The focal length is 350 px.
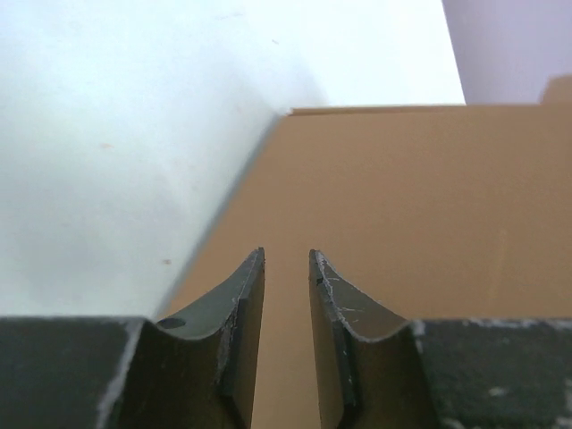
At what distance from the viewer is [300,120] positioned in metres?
0.29

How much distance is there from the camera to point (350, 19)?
374mm

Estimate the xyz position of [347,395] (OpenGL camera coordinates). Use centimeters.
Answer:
(1.0, -3.2, -6.3)

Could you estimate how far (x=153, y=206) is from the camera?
0.24 m

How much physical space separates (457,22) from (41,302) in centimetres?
67.2

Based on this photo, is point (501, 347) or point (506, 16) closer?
point (501, 347)

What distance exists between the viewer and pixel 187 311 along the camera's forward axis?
8.4 cm

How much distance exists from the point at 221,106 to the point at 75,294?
16.7 centimetres

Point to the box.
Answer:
[411, 215]

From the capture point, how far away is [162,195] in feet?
0.80

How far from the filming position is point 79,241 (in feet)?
0.69

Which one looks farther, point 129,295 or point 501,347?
point 129,295

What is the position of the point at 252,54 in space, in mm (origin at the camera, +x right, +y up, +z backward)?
(-32, 139, -292)

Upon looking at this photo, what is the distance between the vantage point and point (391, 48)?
0.42 m

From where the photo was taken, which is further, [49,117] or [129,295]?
[129,295]

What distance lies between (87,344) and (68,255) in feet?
0.68

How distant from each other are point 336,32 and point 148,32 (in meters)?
0.20

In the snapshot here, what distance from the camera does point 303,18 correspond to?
0.33 meters

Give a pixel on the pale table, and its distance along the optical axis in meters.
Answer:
(126, 134), 0.229 meters
